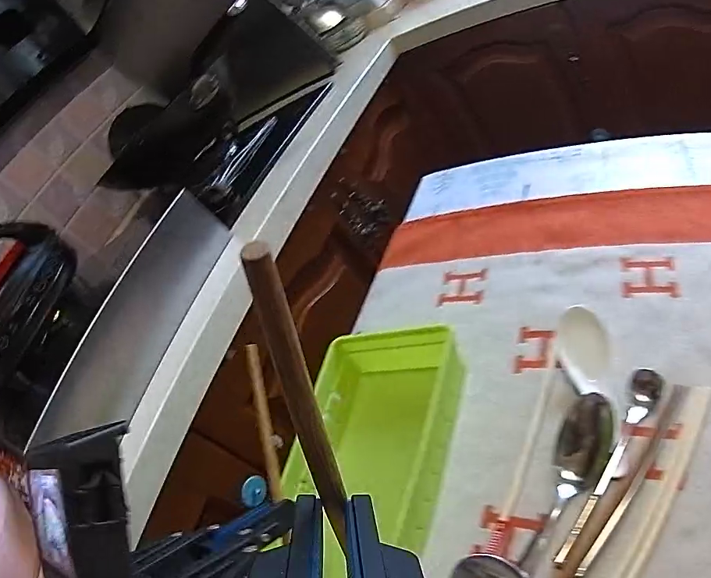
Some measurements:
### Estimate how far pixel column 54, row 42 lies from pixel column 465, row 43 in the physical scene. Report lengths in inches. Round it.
Roughly 35 in

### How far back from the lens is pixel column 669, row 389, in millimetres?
Roughly 289 mm

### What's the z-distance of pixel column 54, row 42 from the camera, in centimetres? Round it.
Roughly 83 cm

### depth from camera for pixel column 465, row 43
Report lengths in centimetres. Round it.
Roughly 86 cm

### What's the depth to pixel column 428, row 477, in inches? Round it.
Roughly 13 in

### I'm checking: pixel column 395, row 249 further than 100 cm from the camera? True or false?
False

